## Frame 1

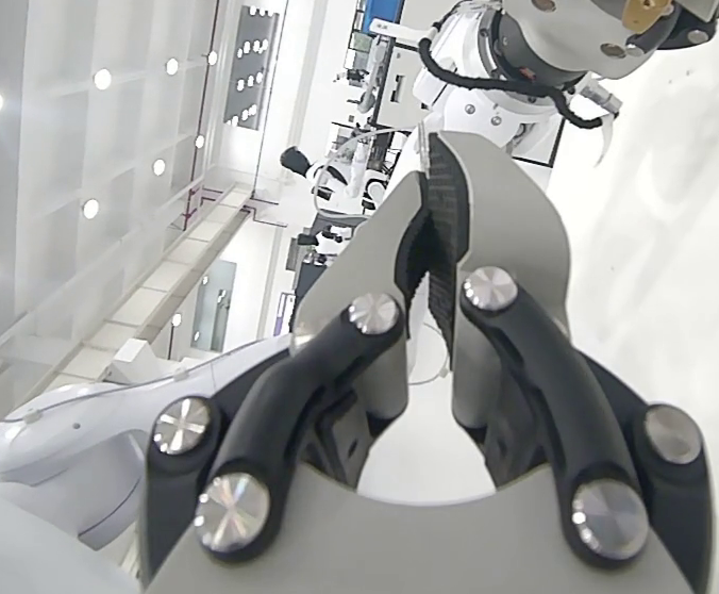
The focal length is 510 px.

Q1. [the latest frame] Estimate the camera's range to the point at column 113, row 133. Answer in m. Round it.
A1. 5.1 m or so.

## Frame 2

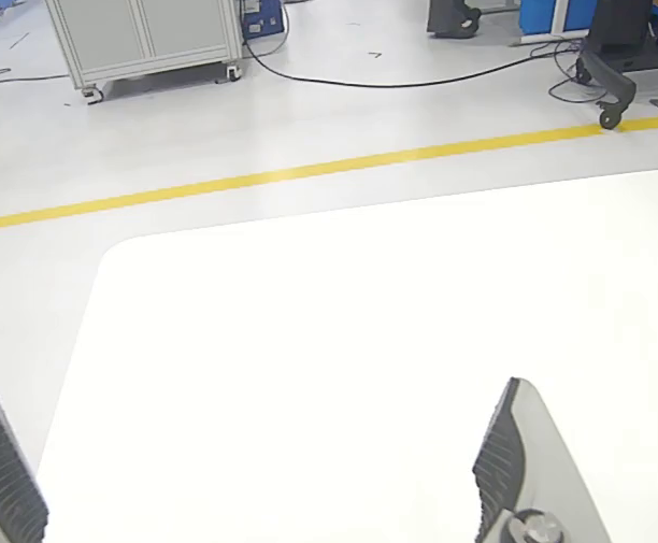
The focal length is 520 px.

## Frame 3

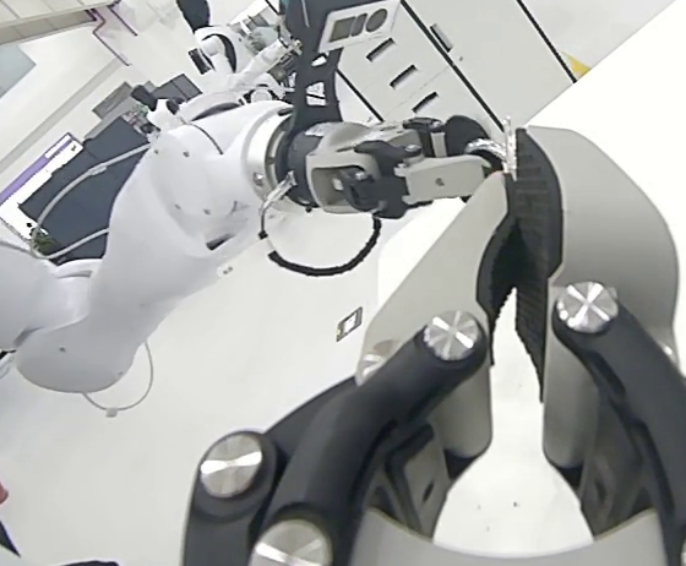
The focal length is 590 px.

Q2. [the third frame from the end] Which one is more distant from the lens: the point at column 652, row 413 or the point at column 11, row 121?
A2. The point at column 11, row 121 is the more distant one.

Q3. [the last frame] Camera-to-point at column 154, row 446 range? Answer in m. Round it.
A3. It's about 3.2 m away.

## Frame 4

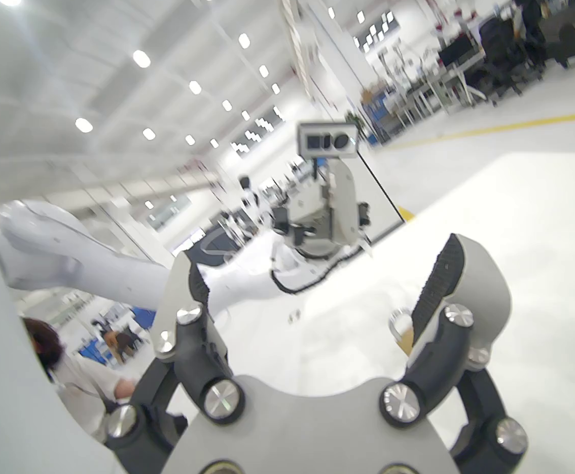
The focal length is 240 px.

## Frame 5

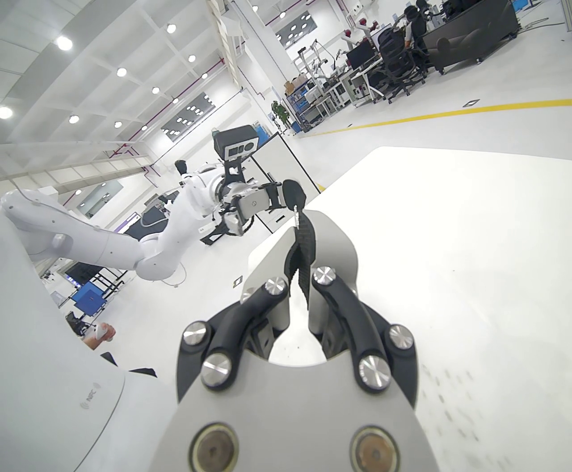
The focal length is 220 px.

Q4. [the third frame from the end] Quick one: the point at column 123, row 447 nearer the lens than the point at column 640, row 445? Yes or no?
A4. No

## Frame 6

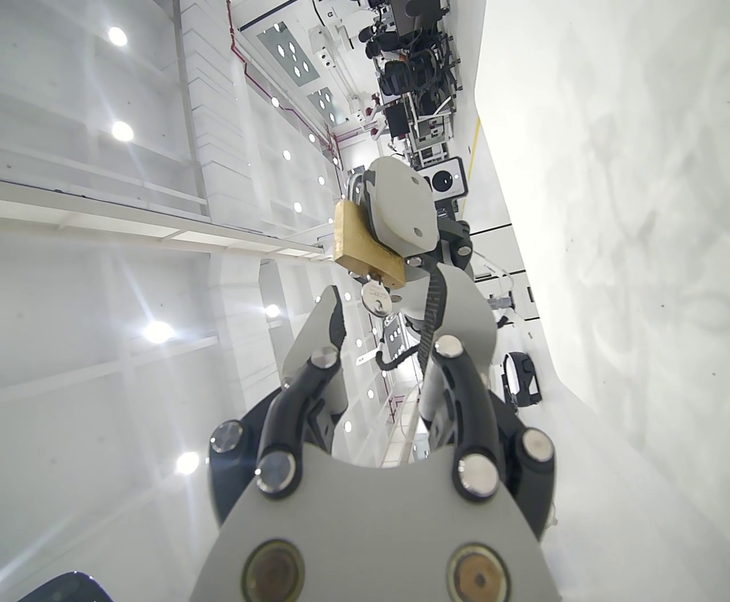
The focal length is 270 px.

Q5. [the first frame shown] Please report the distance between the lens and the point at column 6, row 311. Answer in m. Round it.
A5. The depth is 4.6 m.

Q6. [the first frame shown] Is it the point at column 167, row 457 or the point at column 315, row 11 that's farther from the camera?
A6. My answer is the point at column 315, row 11.

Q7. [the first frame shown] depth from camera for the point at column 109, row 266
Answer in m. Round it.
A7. Close to 5.8 m.

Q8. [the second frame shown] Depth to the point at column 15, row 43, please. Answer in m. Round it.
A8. Depth: 4.5 m.

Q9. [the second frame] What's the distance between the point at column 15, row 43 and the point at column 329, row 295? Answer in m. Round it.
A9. About 5.4 m, straight-line.

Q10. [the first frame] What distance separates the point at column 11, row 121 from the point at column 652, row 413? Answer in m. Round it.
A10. It's about 4.7 m.

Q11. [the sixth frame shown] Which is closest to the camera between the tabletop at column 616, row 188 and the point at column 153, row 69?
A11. Going with the tabletop at column 616, row 188.

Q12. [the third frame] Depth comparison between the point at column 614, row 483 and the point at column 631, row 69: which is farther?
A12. It's the point at column 631, row 69.

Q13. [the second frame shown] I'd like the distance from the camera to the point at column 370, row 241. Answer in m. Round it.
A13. Somewhere near 0.4 m.

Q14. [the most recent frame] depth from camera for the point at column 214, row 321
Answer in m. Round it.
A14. About 3.5 m from the camera.

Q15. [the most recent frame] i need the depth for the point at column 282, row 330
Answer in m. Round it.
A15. Depth: 4.5 m.

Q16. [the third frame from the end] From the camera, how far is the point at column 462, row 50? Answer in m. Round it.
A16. 3.3 m, roughly.

